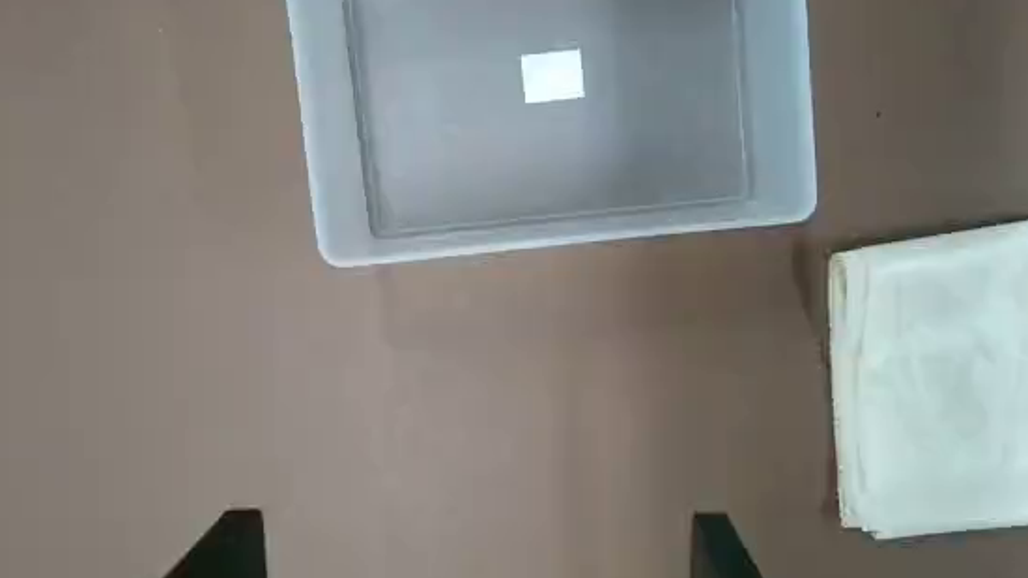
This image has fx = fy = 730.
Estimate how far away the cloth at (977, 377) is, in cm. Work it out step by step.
Actual span ≈ 23.8 cm
Edge pixels: (968, 231), (988, 526)
Span in pixels = √((988 − 968)² + (526 − 231)²) = 296 px
Distance from the camera = focal length × actual span / span in pixels = 730 × 23.8 / 296 = 58.7 cm
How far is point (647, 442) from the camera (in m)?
0.589
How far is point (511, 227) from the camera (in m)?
0.569
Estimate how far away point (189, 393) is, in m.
0.592
